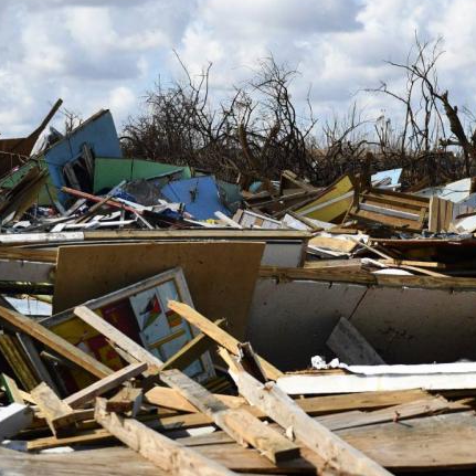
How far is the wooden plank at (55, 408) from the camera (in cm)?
457.8
